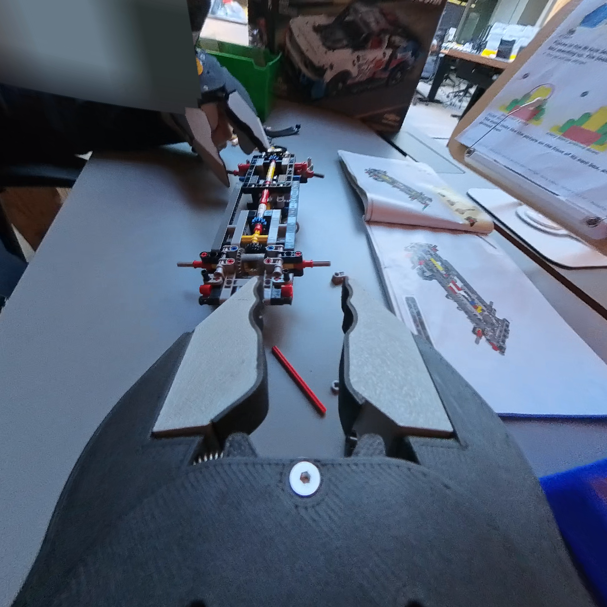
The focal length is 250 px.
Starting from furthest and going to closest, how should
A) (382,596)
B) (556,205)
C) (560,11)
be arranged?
1. (560,11)
2. (556,205)
3. (382,596)

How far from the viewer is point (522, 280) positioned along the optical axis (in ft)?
1.022

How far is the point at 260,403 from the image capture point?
0.072 meters

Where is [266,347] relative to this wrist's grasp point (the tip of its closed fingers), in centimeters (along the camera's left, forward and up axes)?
(3.0, 5.6, -5.0)

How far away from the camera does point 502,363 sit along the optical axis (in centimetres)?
22.6

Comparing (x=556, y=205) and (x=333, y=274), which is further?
(x=556, y=205)

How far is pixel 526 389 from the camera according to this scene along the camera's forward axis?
21.2 cm

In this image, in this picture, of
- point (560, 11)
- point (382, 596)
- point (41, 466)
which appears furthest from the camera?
point (560, 11)

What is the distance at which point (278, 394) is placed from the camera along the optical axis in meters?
0.185

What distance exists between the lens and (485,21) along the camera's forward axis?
4683 millimetres

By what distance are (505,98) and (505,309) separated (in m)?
0.342

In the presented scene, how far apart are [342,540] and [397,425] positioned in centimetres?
2.9

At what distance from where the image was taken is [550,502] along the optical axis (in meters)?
0.141

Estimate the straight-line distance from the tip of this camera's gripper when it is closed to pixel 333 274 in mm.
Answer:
120

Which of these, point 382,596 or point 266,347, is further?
point 266,347

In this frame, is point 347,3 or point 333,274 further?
point 347,3

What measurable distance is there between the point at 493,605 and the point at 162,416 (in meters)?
0.070

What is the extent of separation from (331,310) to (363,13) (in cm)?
75.8

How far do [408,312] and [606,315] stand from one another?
257 millimetres

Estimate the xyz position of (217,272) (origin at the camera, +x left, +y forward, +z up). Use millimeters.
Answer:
(67, 201, 25)

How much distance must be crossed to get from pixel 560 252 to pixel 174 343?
0.519m

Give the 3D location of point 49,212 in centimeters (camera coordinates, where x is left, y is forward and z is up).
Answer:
(90.7, 91.0, 32.6)

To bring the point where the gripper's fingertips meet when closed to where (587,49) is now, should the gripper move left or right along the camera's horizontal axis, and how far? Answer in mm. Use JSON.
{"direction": "right", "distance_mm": 359}

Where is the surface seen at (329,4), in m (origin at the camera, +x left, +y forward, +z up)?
(-0.059, 0.588, 0.691)

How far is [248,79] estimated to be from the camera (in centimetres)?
52.3

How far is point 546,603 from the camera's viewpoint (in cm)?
3.7

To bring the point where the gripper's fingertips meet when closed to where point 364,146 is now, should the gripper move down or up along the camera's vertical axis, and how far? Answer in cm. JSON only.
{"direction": "up", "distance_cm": 33.8}
